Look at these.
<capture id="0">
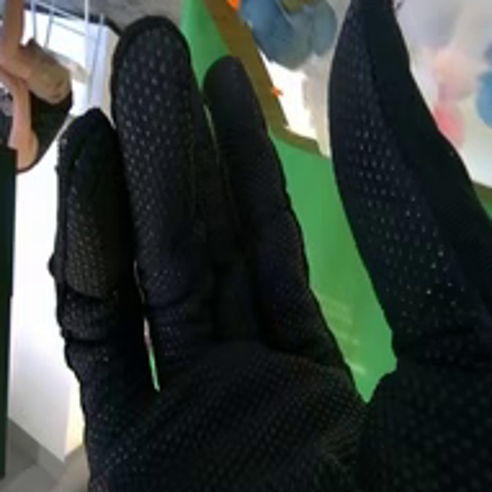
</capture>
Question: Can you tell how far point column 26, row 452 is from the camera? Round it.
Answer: 2.5 m

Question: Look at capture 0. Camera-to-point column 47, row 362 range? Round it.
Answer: 2.4 m

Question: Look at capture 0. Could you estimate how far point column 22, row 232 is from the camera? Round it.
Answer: 2.4 m

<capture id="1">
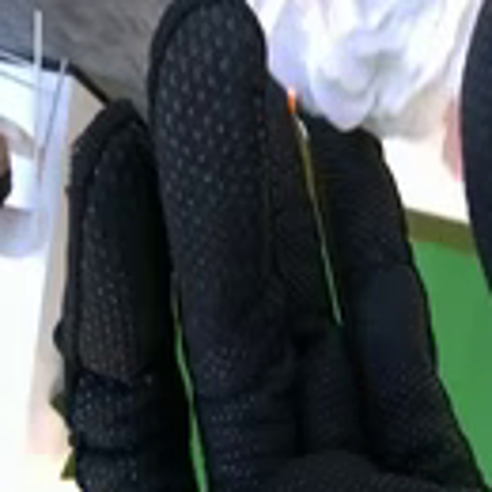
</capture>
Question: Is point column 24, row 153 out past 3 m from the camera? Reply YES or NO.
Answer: NO

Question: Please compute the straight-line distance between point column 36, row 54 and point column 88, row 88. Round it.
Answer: 0.3 m

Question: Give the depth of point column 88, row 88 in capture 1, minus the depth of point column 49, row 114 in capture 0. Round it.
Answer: 0.6 m

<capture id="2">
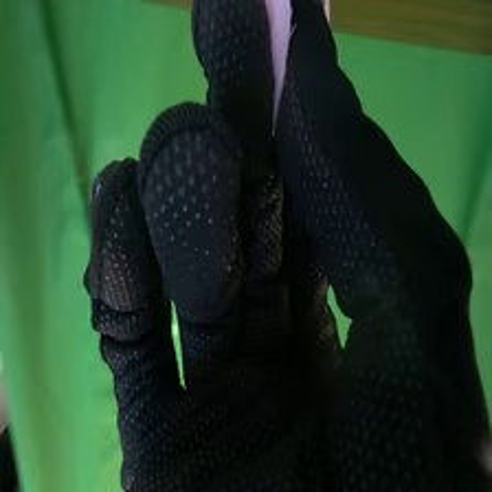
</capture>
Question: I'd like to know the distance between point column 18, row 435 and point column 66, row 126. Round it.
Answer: 0.5 m

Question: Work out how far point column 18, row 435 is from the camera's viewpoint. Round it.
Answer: 0.7 m

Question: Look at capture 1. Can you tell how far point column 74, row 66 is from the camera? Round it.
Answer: 2.4 m

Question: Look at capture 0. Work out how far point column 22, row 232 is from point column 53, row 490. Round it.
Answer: 1.3 m

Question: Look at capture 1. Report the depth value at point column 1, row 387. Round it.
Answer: 2.4 m

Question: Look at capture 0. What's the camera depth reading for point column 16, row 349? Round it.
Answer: 2.4 m

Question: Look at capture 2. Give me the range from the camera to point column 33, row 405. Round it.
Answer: 0.7 m

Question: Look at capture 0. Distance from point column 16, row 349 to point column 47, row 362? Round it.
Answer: 0.3 m

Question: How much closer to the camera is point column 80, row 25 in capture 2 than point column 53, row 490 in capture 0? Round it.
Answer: 1.8 m

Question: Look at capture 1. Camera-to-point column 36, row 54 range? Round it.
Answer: 2.4 m

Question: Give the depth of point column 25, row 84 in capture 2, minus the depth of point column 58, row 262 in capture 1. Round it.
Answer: -1.9 m

